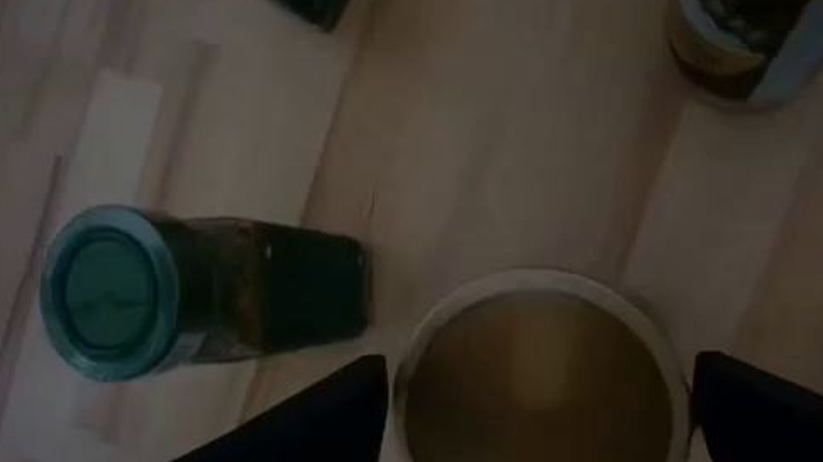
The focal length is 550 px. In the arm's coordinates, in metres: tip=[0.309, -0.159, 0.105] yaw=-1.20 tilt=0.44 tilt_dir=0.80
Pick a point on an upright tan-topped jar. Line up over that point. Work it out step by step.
Upright tan-topped jar: at (539, 407)
Going straight down, the gripper lands at: (543, 381)
Error right in the image ≈ -0.001 m
Error up in the image ≈ -0.004 m
Image right, in the arm's axes = (cos(yaw), sin(yaw)) = (cos(-1.20), sin(-1.20)) = (0.362, -0.932)
Image up, in the arm's axes = (-sin(yaw), cos(yaw)) = (0.932, 0.362)
Move = error right × image right + error up × image up = -0.001 × (0.362, -0.932) + (-0.004) × (0.932, 0.362) = (-0.004, -0.001) m
New position = tip + move = (0.309, -0.159) + (-0.004, -0.001) = (0.305, -0.160) m
Length of the move = √((-0.004)² + (-0.001)²) = 0.004 m
Lined up already (within 0.02 m)? 0.004 < 0.02, so yes
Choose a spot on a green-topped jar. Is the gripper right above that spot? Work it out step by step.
Green-topped jar: at (112, 293)
Going straight down, the gripper lands at: (543, 381)
Error right in the image ≈ -0.109 m
Error up in the image ≈ 0.019 m
Image right, in the arm's axes = (cos(yaw), sin(yaw)) = (cos(-1.20), sin(-1.20)) = (0.362, -0.932)
Image up, in the arm's axes = (-sin(yaw), cos(yaw)) = (0.932, 0.362)
Move = error right × image right + error up × image up = -0.109 × (0.362, -0.932) + 0.019 × (0.932, 0.362) = (-0.022, 0.108) m
New position = tip + move = (0.309, -0.159) + (-0.022, 0.108) = (0.287, -0.051) m
Length of the move = √((-0.022)² + 0.108²) = 0.110 m
Lined up (within 0.02 m)? 0.110 ≥ 0.02, so no
